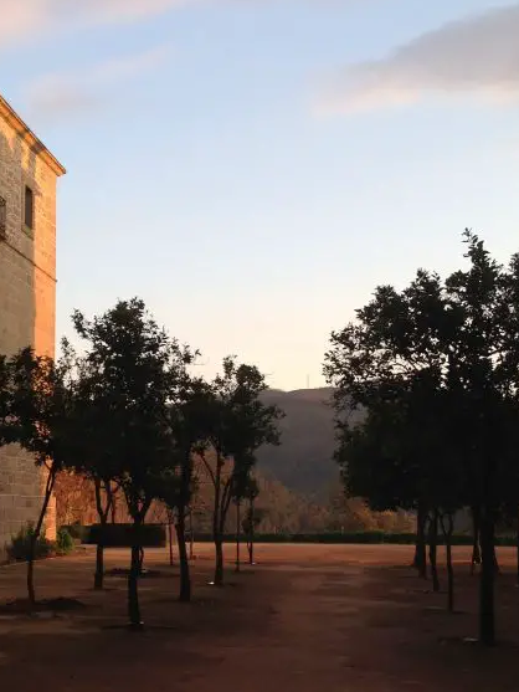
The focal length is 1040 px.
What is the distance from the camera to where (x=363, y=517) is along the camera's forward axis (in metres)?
69.6

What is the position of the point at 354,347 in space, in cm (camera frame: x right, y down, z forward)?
(128, 3, 1428)

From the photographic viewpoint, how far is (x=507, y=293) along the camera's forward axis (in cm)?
1368

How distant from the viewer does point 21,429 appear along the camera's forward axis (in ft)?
50.2

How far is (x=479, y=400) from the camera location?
1373cm

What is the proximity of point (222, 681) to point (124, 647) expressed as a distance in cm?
270

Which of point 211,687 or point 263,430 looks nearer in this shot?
point 211,687

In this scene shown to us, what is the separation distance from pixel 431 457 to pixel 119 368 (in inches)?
182

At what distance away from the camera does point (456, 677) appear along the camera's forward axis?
35.5 feet

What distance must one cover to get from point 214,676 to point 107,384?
5961 mm

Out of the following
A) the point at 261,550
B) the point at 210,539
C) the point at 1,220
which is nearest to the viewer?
the point at 1,220

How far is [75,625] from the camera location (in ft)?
48.1

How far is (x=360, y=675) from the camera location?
10.7 m

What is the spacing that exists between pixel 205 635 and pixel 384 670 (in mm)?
3441

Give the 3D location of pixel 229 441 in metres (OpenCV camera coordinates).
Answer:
(-0.66, 2.06, 22.33)

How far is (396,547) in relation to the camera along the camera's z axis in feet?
153

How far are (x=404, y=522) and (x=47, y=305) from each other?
46.7 meters

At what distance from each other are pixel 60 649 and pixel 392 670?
13.0 feet

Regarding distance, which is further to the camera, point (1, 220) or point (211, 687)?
point (1, 220)

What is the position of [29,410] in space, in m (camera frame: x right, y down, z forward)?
(-3.25, 0.90, 14.43)

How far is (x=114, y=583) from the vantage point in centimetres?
2322

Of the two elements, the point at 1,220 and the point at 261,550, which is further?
the point at 261,550

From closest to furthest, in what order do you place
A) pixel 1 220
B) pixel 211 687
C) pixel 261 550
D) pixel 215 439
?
pixel 211 687 < pixel 215 439 < pixel 1 220 < pixel 261 550
